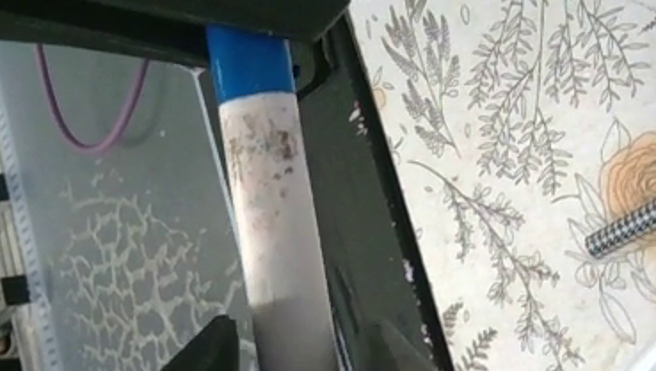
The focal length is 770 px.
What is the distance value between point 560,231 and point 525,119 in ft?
0.15

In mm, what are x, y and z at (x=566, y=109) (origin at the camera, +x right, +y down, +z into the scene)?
(88, -28, 289)

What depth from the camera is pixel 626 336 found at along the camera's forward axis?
0.28 metres

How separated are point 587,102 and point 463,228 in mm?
77

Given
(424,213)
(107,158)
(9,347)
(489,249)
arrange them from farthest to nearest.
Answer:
1. (9,347)
2. (107,158)
3. (424,213)
4. (489,249)

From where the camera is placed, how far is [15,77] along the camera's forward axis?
2.347 feet

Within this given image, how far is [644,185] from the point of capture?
268 millimetres

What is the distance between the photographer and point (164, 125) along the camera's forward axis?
0.51 metres

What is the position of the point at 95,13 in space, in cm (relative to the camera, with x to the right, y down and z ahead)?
(-4.1, -3.0, 13.4)

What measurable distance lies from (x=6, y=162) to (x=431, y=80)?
1.827 ft

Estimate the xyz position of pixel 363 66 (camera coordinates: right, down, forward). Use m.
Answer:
(0.016, -0.056, 0.369)

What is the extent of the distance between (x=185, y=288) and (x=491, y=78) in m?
0.28

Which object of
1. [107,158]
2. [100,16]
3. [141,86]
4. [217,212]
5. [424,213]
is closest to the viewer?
[100,16]

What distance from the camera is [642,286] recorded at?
0.27m

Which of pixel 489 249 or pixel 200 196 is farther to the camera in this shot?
pixel 200 196

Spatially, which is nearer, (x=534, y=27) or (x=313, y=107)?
(x=534, y=27)

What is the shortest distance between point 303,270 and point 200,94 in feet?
1.15

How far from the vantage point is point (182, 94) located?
49.0cm

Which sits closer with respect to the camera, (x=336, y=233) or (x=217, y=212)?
(x=336, y=233)

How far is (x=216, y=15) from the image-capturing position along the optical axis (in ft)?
0.43

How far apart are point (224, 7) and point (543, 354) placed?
0.736 feet

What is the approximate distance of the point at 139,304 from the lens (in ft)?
1.84

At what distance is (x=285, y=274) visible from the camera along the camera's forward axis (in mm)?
137
